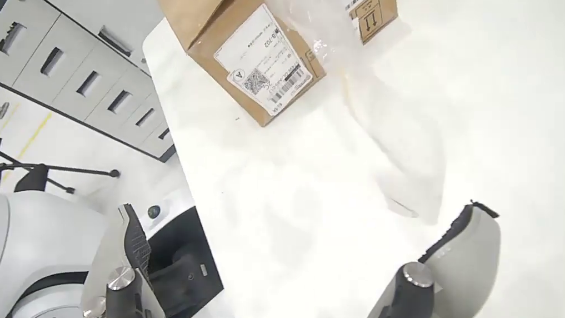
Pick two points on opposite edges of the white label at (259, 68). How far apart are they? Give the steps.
Real span ≈ 8.4 cm
Opposite edges: (239, 89), (288, 41)
Span in the image = √((288 - 239)² + (89 - 41)²) = 69 px
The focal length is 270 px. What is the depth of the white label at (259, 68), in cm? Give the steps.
Distance = focal length × real span / span in the image = 270 × 8.4 / 69 = 32.9 cm
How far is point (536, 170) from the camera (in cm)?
23.2
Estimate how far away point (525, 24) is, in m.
0.265
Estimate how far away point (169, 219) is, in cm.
82.8
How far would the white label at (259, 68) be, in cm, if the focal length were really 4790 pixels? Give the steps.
Distance = focal length × real span / span in the image = 4790 × 8.4 / 69 = 583.1 cm
